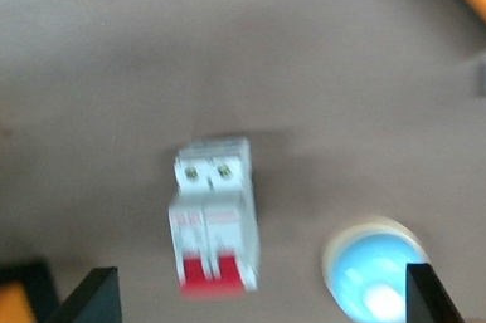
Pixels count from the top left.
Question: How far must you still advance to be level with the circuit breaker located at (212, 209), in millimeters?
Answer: 77 mm.

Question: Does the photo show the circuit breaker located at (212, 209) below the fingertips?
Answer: No.

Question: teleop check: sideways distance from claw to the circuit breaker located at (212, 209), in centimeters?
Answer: Left: 3 cm.

